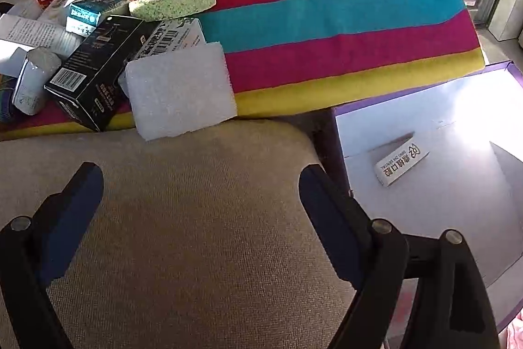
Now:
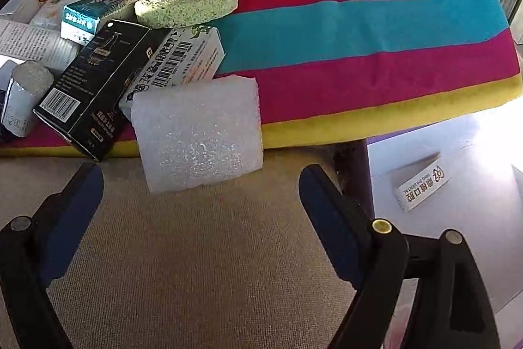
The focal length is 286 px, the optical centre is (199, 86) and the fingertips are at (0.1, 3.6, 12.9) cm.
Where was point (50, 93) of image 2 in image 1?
[59, 72]
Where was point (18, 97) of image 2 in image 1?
[31, 75]
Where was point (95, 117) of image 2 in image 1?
[98, 88]
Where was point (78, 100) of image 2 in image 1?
[84, 74]
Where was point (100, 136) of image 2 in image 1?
[102, 106]
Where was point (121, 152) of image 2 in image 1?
[119, 124]
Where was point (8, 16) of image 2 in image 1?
[16, 15]
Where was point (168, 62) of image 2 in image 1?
[158, 46]
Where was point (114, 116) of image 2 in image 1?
[114, 90]
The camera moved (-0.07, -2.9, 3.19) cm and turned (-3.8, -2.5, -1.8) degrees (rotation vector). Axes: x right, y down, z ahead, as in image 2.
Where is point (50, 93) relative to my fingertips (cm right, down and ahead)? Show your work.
In image 1: (59, 72)
Lens distortion: large, but it has little effect on this depth
Without the rotation = (59, 72) rotated by (3.8, 2.5, 1.8) degrees = (74, 49)
Shift in y = 49 - 93 = -44 px
Pixels from centre = 49 - 86 = -37 px
Depth = (focal length × move down - pixels from centre × move ahead) / shift = (286 × (-2.9) - (-37) × 3.19) / (-44) = (-829.4 - (-118.03)) / (-44) = -711.37 / (-44) = 16.2 cm
Right of the camera ≈ -9.4 cm
Down from the camera ≈ 0.4 cm
From the fingertips = (right, down, depth) - fingertips = (-9.4, 0.4, 16.2) - (0.1, 3.6, 12.9) = (-9.5, -3.2, 3.3) cm
Would the fingertips close on that exact spot? no
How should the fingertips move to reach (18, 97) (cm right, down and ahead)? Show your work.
In image 1: (31, 75)
Lens distortion: too large to triangulate
Depth ≈ 14.7 cm
Right of the camera ≈ -11.0 cm
Down from the camera ≈ 0.6 cm
From the fingertips = (right, down, depth) - fingertips = (-11.0, 0.6, 14.7) - (0.1, 3.6, 12.9) = (-11.1, -3.0, 1.8) cm
Would the fingertips close on that exact spot? no
